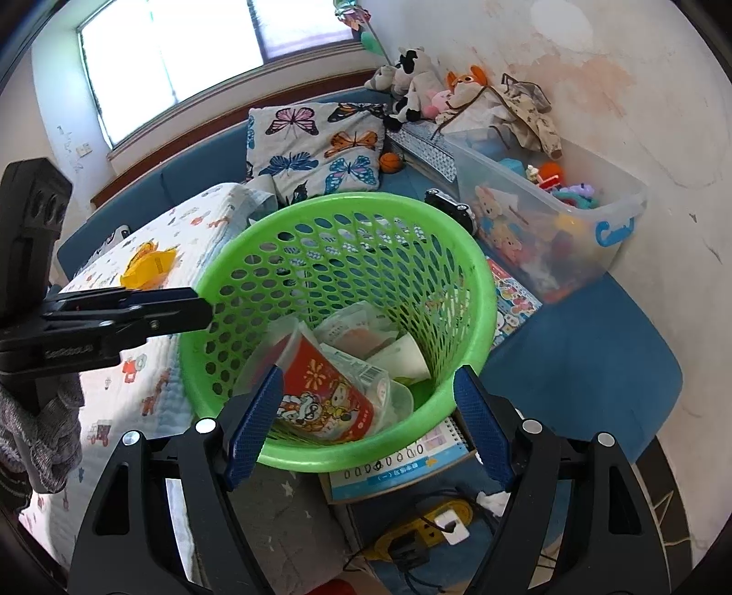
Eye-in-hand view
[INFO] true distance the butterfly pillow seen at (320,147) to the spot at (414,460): 108.1 centimeters.
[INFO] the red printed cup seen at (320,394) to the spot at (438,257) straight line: 16.5 centimeters.
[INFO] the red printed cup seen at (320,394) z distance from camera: 21.5 centimeters.
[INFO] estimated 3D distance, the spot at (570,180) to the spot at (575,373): 47.8 centimeters.
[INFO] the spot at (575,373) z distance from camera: 38.8 centimeters.
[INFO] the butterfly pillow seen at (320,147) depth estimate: 99.9 centimeters.
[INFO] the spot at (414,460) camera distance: 31.9 centimeters.
